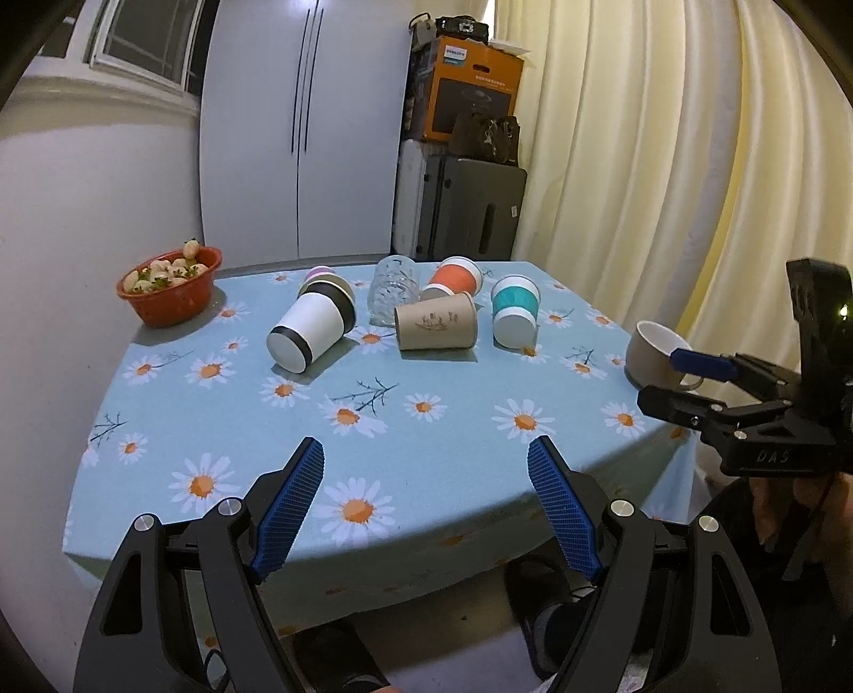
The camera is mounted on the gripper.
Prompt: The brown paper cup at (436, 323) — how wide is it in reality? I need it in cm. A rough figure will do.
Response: 6 centimetres.

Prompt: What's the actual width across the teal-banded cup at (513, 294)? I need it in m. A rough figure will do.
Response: 0.06 metres.

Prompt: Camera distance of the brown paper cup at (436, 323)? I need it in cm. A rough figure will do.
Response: 37 centimetres.

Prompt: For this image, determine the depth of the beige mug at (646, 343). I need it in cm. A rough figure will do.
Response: 35 centimetres.

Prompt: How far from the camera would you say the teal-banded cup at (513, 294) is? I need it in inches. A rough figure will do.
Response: 17 inches.

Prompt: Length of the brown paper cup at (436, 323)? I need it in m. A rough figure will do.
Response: 0.09 metres.

